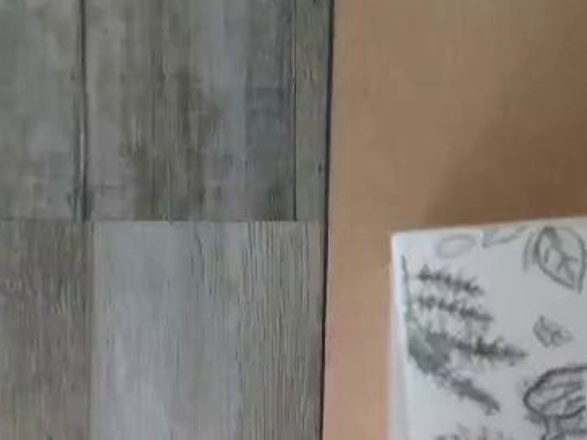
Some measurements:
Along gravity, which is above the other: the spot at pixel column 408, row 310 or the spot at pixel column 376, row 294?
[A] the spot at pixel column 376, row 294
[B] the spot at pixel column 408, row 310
B
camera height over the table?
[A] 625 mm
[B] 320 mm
B
